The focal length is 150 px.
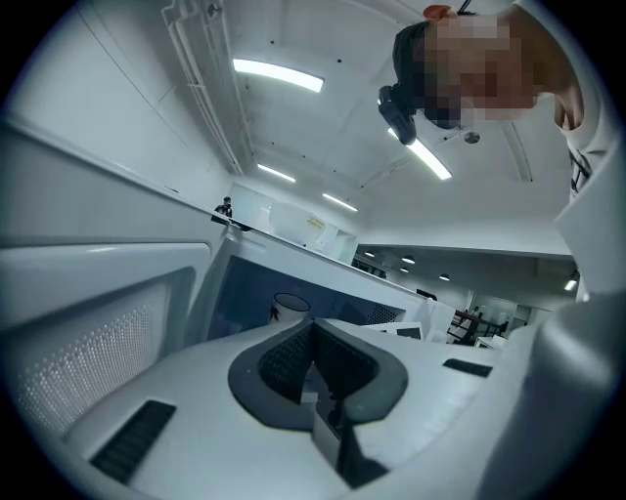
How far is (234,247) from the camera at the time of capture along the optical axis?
13.4 cm

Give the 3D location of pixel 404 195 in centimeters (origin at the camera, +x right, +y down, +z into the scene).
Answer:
(276.6, -155.5, 388.7)

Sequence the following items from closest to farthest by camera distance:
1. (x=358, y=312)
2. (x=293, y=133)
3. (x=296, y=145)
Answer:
(x=358, y=312)
(x=293, y=133)
(x=296, y=145)

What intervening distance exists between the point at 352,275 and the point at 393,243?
13.548 feet

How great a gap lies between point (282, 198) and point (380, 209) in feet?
11.622

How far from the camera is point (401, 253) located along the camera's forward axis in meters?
5.198

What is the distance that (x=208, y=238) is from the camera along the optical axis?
0.093 metres

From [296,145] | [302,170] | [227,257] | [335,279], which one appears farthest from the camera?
[302,170]

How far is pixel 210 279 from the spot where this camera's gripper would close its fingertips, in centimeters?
10.7

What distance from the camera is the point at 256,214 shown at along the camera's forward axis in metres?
5.084

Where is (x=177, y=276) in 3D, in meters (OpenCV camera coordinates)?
(-0.083, 0.018, 0.072)

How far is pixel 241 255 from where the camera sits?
0.137m

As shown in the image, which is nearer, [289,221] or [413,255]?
[289,221]

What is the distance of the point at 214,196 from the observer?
13.930 feet

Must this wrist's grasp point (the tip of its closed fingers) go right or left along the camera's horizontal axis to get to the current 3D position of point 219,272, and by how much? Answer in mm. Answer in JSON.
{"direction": "left", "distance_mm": 101}

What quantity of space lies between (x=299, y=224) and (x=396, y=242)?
408.8 centimetres

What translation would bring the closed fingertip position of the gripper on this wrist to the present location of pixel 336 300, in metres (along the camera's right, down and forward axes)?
(0.064, 0.101, 0.302)

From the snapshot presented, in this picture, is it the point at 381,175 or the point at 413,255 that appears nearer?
the point at 381,175

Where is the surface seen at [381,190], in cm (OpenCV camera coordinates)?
(219.4, -178.6, 423.7)

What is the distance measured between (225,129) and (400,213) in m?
5.277

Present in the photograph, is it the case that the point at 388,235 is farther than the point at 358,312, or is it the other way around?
the point at 388,235

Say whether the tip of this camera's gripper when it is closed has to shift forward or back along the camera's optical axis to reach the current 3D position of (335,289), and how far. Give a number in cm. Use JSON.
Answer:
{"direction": "forward", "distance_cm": 6.0}

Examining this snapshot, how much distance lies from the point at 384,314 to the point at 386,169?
163.00 inches

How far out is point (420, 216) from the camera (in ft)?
10.339

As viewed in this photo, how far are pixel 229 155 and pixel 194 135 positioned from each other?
1301 millimetres

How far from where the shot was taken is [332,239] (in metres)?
5.453

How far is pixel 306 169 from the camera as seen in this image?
15.868ft
